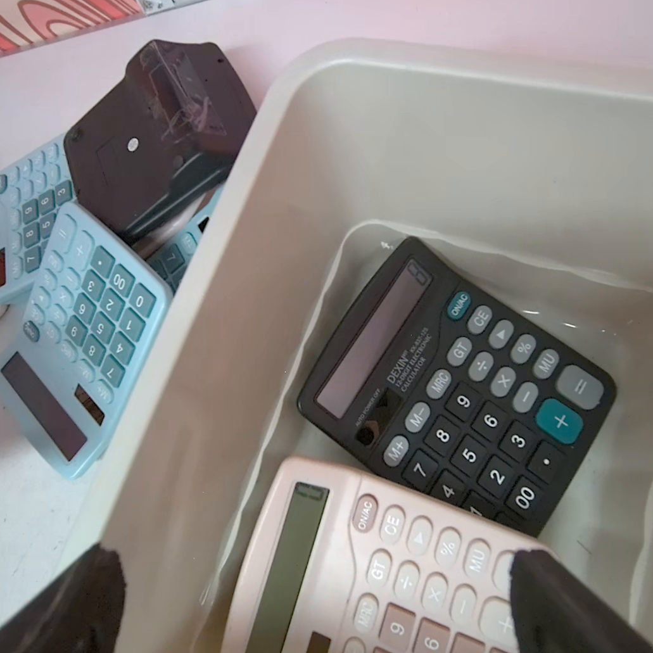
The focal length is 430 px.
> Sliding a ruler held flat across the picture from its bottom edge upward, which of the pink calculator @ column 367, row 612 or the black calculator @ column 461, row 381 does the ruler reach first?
The pink calculator.
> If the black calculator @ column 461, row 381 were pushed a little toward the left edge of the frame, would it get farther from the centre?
No.
